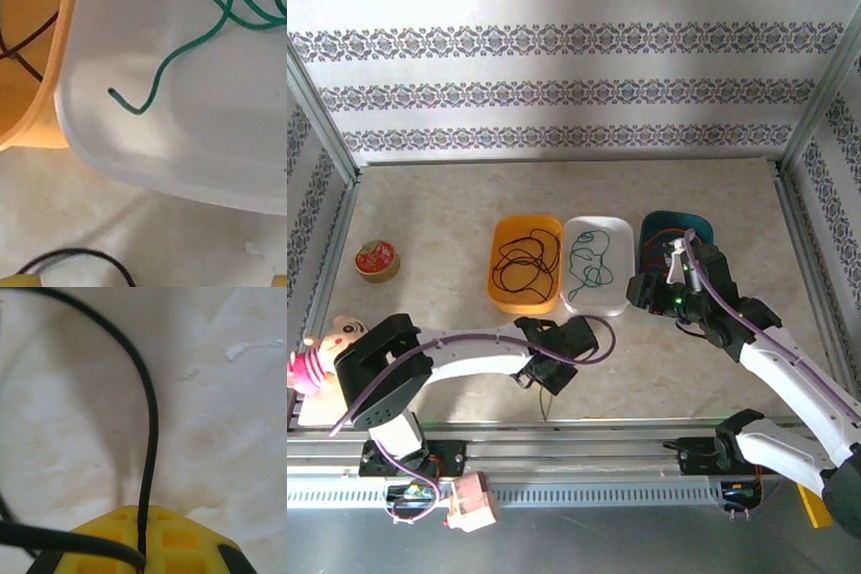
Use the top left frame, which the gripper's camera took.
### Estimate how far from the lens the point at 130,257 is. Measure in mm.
313 millimetres

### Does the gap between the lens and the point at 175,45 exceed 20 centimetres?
yes

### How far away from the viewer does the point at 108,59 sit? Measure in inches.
11.7 inches

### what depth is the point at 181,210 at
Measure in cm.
29.9 centimetres

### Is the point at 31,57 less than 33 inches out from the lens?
yes

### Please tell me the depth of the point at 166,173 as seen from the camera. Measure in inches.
9.9 inches

